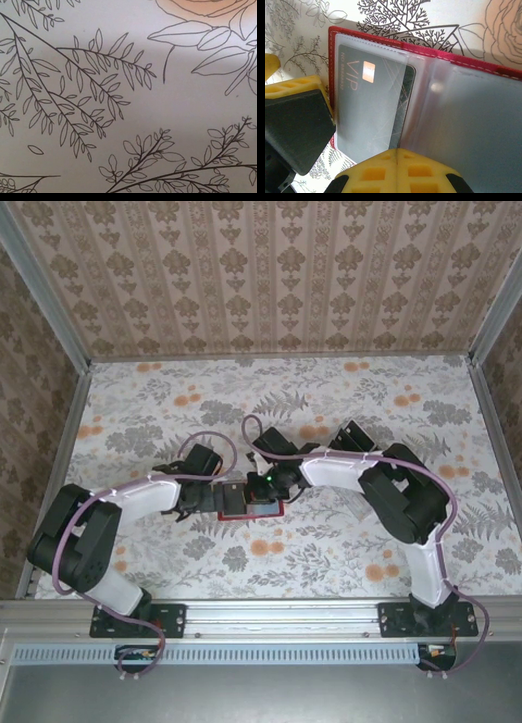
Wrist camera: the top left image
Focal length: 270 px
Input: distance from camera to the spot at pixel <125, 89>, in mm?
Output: 87
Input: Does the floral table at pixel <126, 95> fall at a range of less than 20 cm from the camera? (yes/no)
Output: Yes.
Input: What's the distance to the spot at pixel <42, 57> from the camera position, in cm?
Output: 9.1
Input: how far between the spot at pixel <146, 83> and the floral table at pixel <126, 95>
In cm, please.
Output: 0.7
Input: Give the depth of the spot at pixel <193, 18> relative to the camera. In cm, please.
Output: 8.4
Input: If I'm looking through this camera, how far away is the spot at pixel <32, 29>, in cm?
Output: 9.1
